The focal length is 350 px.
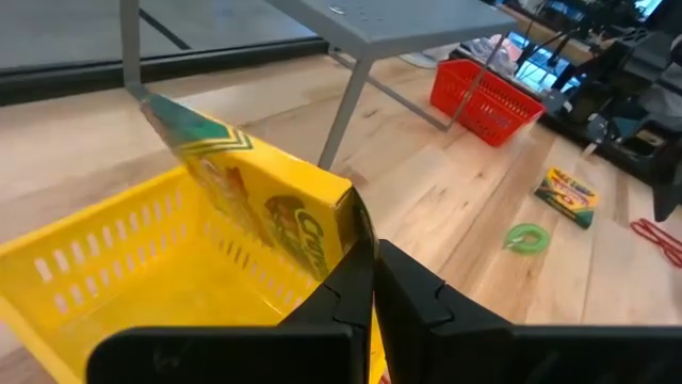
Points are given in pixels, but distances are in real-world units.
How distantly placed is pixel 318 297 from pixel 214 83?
373mm

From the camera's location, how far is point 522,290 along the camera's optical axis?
302 millimetres

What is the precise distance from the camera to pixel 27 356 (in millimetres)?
162

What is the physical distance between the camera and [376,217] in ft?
1.02

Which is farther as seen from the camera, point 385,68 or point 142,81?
point 385,68

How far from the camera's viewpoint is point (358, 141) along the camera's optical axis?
39.3 cm

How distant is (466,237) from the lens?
0.33m

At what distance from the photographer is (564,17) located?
1.83 metres

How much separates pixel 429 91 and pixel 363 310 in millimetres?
571

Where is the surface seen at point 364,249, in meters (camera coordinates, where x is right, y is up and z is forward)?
(0.006, -0.015, 0.097)

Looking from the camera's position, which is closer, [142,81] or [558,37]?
[142,81]

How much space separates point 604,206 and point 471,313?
54.1cm

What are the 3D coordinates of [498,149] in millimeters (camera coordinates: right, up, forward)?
(224, 66, 497)

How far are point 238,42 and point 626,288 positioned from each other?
52.5 cm

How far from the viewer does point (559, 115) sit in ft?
2.10

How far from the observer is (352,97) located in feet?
0.63

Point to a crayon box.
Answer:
(261, 203)

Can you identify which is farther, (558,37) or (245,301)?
(558,37)
